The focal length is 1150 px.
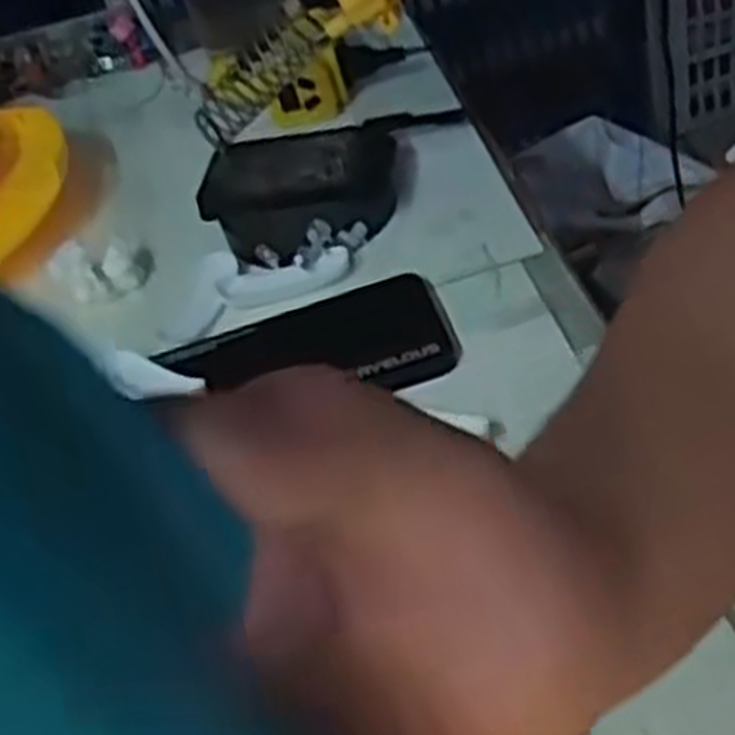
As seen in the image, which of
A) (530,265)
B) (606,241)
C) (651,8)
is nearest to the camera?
(530,265)

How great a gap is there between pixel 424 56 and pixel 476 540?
607 millimetres

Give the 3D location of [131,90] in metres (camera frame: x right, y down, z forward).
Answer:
(-0.166, -0.196, 0.824)

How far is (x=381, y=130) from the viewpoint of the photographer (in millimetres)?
684

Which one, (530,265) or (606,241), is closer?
(530,265)

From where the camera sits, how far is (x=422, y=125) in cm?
68.8

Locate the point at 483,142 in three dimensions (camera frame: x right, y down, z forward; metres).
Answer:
(0.067, -0.132, 0.668)

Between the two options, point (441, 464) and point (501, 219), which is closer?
point (441, 464)

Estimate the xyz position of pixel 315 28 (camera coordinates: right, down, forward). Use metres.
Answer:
(-0.027, -0.174, 0.592)

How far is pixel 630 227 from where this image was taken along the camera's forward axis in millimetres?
995

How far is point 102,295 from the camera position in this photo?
0.637 metres

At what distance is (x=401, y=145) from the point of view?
0.679 m

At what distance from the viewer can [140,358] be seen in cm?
57.8

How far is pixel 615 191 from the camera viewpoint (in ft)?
3.372

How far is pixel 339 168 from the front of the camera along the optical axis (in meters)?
0.636

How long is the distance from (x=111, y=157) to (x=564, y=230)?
1.483ft

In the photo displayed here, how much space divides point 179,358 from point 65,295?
0.280 ft

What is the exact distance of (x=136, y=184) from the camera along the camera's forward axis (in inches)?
29.00

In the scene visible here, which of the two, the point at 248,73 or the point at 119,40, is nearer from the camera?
the point at 248,73

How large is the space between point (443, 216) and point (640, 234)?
15.99 inches

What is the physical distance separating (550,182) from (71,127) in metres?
0.444

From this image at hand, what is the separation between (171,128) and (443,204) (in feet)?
0.724

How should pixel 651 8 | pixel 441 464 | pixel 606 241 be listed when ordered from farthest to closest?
1. pixel 651 8
2. pixel 606 241
3. pixel 441 464
